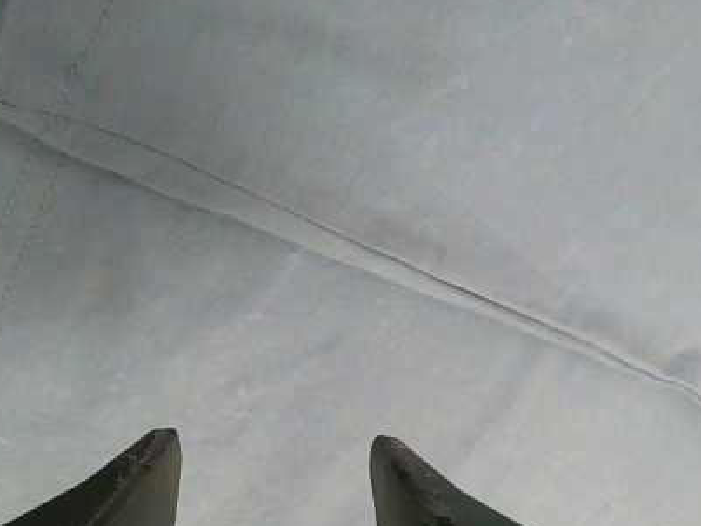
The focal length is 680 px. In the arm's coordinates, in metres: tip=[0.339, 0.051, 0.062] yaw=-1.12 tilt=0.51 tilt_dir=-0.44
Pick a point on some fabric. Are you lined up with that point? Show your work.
Fabric: pixel (80, 305)
Spot straight below the gripper: (205, 344)
Offset right in the image ≈ -0.032 m
Offset up in the image ≈ 0.017 m
Image right, in the arm's axes = (cos(yaw), sin(yaw)) = (cos(-1.12), sin(-1.12)) = (0.436, -0.900)
Image up, in the arm's axes = (-sin(yaw), cos(yaw)) = (0.900, 0.436)
Move = offset right * image right + offset up * image up = -0.032 * (0.436, -0.900) + 0.017 * (0.900, 0.436) = (0.001, 0.036) m
Target = tip + move = (0.339, 0.051) + (0.001, 0.036) = (0.340, 0.087) m
Distance to move = sqrt(0.001^2 + 0.036^2) = 0.036 m
Lined up (within 0.02 m)? 0.036 >= 0.02, so no
